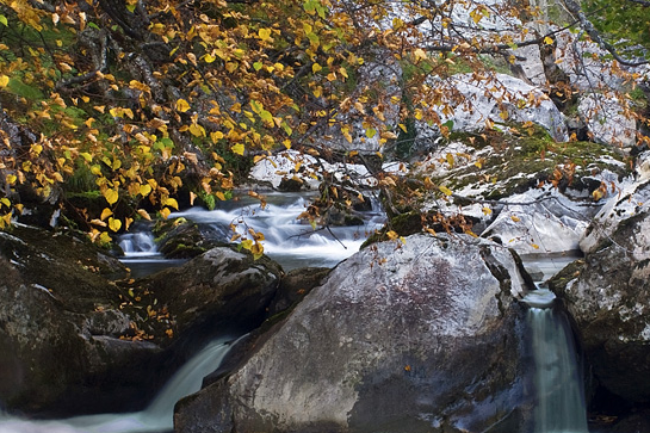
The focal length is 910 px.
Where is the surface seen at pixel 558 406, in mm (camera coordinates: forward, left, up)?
(7211, -1903, -1542)

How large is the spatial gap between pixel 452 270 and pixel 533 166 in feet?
24.8

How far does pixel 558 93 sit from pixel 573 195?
6.98 metres

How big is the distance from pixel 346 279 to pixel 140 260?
4.12m

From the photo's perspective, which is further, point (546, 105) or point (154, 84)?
point (546, 105)

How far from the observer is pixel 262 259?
897cm

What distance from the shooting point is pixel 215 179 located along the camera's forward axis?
5.23m

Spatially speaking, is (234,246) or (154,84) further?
(234,246)

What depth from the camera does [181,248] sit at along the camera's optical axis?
11.1 m

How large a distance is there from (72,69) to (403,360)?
3.21 metres

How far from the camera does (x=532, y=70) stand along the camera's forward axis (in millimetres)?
31990

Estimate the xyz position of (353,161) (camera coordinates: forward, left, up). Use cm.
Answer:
(573, -18, 34)

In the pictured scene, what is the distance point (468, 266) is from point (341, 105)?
2582mm

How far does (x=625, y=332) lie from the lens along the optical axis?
271 inches

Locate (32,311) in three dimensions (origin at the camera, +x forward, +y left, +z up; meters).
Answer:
(7.51, 2.39, -0.79)

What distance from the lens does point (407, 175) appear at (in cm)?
574

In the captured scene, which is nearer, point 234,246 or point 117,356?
point 117,356

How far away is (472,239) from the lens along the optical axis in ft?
25.0

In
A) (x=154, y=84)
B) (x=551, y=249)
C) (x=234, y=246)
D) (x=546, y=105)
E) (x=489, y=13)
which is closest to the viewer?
(x=154, y=84)

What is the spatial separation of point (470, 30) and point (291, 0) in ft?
5.14

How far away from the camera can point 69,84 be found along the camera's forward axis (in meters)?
5.93

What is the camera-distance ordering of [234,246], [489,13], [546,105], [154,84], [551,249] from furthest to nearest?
[546,105] → [551,249] → [234,246] → [489,13] → [154,84]

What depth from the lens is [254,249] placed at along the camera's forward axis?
557 cm
